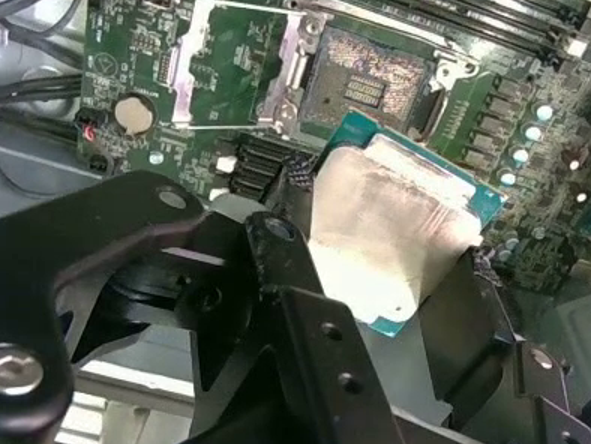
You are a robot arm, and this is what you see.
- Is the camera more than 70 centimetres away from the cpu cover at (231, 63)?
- no
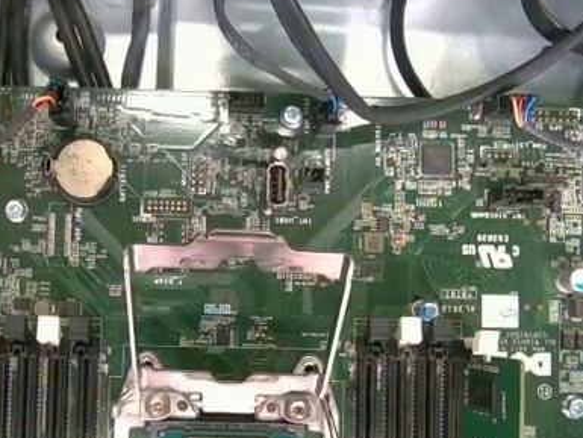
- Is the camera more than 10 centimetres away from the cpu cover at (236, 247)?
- yes
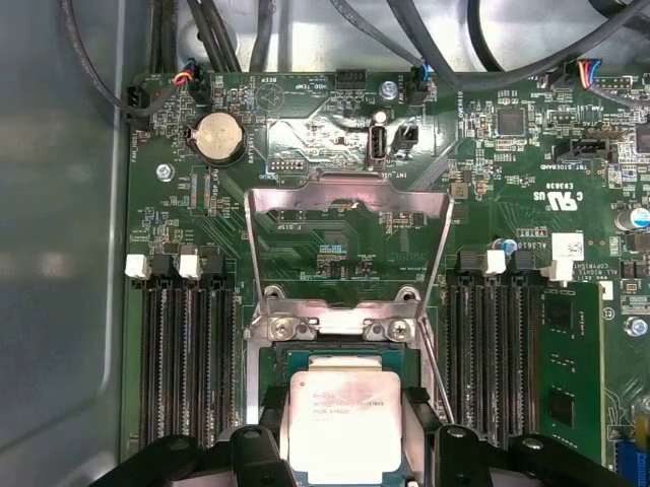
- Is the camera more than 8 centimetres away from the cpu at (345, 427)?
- yes
